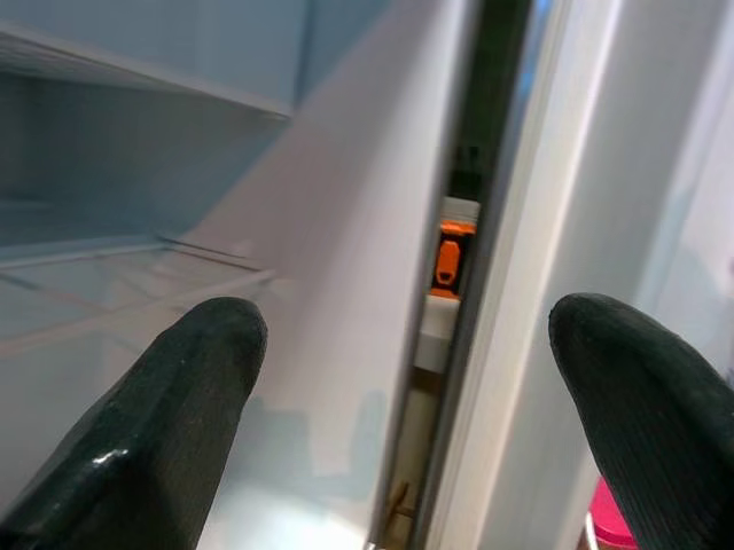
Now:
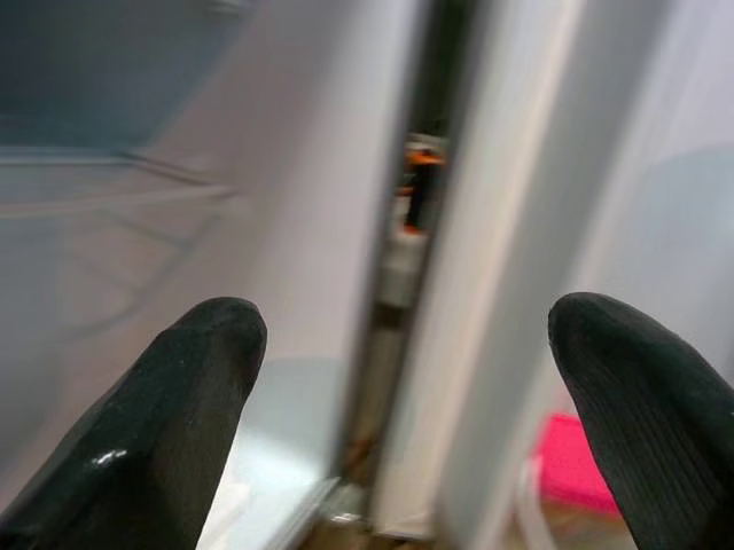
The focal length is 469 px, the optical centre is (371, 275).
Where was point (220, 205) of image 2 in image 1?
[262, 285]
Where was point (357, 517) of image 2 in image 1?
out of view
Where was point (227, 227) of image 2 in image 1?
[269, 304]
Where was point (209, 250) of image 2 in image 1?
hidden
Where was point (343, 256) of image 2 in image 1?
[382, 326]
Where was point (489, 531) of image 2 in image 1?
out of view
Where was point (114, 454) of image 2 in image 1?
on the gripper
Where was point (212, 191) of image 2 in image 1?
[254, 273]
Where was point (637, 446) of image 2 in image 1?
on the gripper
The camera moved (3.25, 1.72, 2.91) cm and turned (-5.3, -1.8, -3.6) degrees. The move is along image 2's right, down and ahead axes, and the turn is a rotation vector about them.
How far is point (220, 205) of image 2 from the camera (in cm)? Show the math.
In image 1: (262, 285)
Lens distortion: small
Without the rotation = (262, 285) rotated by (5.3, 1.8, 3.6) degrees = (278, 235)
Parallax in x = 278 - 220 = 58 px
Pixels from centre = 278 - 371 = -93 px
Depth = (focal length × move right - pixels from centre × move ahead) / parallax = (469 × 3.25 - (-93) × 2.91) / 58 = (1524.25 - (-270.63)) / 58 = 1794.88 / 58 = 30.9 cm
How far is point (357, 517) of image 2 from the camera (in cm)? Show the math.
In image 1: out of view, so can't triangulate
Depth ≈ 33.4 cm
